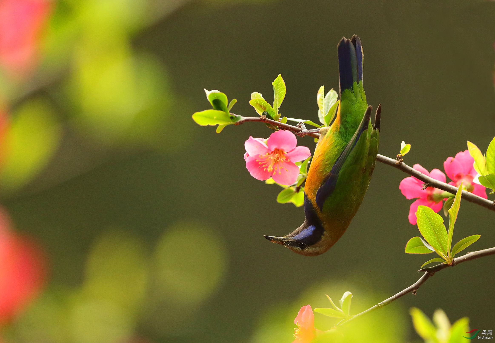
the leaf cluster at (438, 233) estimated length: 2.3 in
